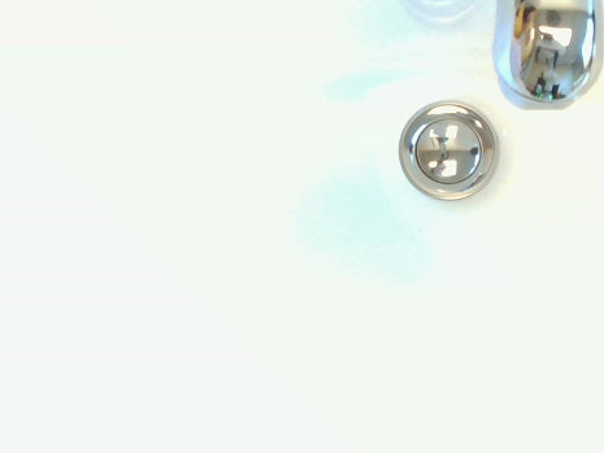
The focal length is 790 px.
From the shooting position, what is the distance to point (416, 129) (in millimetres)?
475

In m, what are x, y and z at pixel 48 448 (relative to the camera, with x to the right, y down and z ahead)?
(-0.153, 0.135, 0.490)

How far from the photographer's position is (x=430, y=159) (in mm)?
471

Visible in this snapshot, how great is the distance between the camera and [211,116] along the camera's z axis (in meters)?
0.489

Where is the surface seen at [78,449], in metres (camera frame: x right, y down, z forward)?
(-0.135, 0.135, 0.488)

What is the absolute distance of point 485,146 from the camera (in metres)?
0.469

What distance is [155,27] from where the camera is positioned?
49.2cm

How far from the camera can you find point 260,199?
0.485 m

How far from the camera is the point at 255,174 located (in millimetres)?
486

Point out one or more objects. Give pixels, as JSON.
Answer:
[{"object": "spout", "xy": [546, 12]}]

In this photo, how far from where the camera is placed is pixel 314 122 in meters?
0.484
